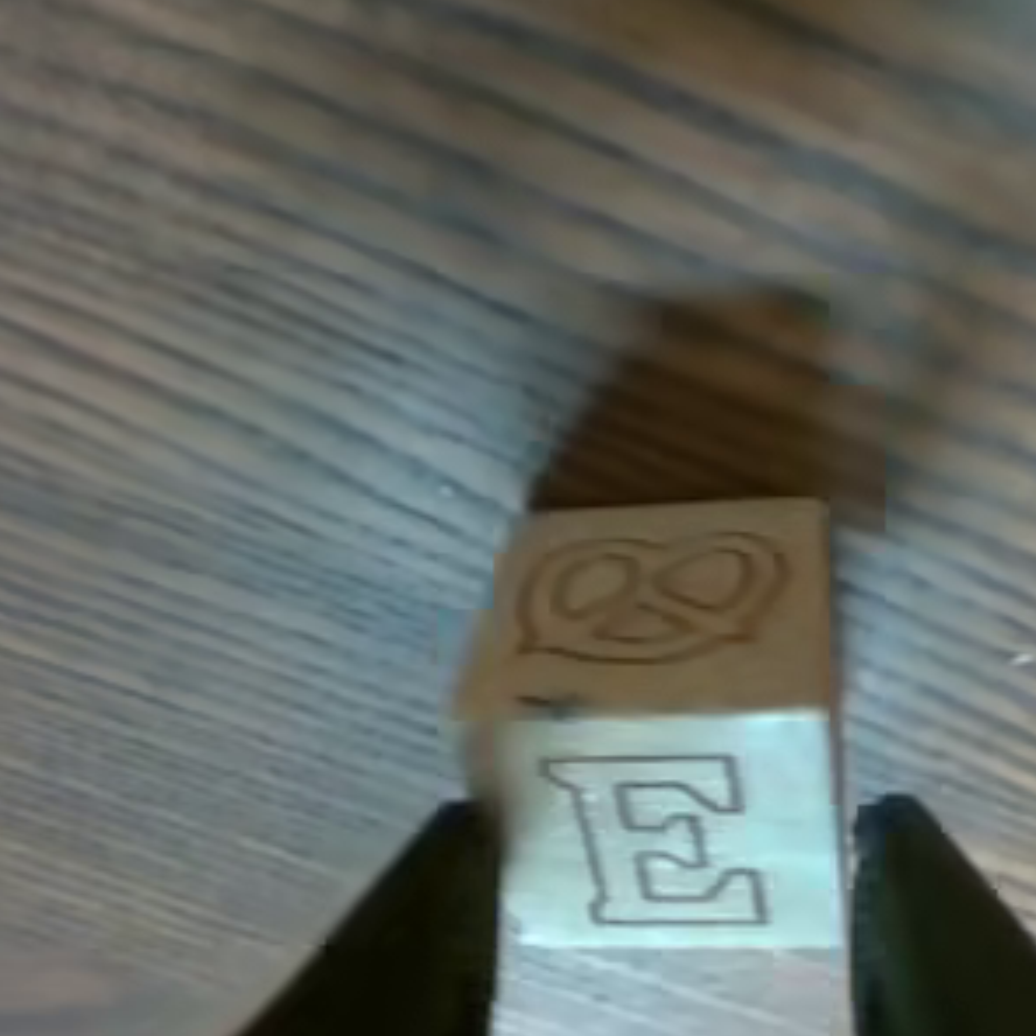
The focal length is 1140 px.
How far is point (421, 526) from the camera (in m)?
0.12
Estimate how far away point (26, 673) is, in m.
0.14
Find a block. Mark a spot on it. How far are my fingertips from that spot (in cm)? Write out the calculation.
Where the fingertips would meet: at (653, 860), depth ≈ 9.5 cm
Block: at (649, 687), depth ≈ 8.9 cm
Forward = object depth - fingertip depth = 8.9 - 9.5 = -0.6 cm
Right of the fingertips ≈ 0.0 cm
Down from the fingertips ≈ -1.6 cm
Total distance = sqrt(forward^2 + right^2 + down^2) = sqrt((-0.6)^2 + 0.0^2 + (-1.6)^2) = 1.7 cm
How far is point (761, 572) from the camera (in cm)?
9.9
